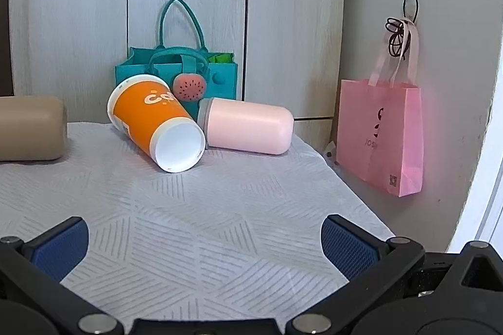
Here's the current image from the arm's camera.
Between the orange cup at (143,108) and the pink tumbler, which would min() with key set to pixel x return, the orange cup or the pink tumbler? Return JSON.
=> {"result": "the orange cup"}
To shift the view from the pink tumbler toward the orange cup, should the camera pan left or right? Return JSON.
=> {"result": "left"}
